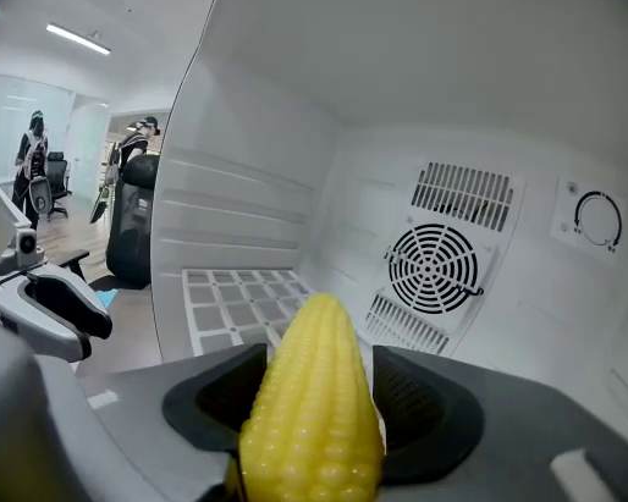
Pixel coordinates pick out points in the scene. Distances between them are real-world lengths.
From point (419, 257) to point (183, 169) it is 26.2 cm.
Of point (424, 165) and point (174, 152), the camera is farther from point (424, 165).
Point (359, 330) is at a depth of 22.8 cm.
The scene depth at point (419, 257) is 17.3 cm.
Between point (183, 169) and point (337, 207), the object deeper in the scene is point (337, 207).
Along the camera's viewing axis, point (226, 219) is 21.1 cm out.
